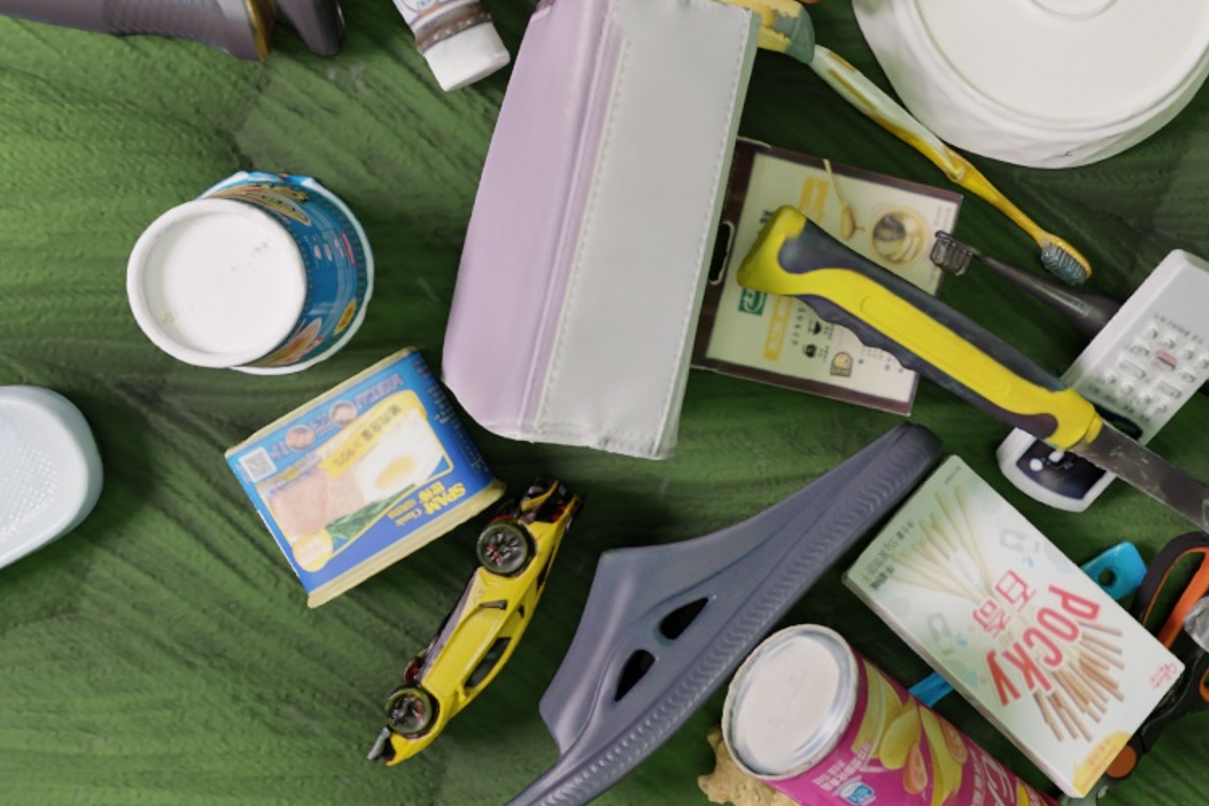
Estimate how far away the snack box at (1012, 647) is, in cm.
73.4
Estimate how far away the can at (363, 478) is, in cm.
69.4
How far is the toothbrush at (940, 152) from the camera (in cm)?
75.1
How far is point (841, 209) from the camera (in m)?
0.698
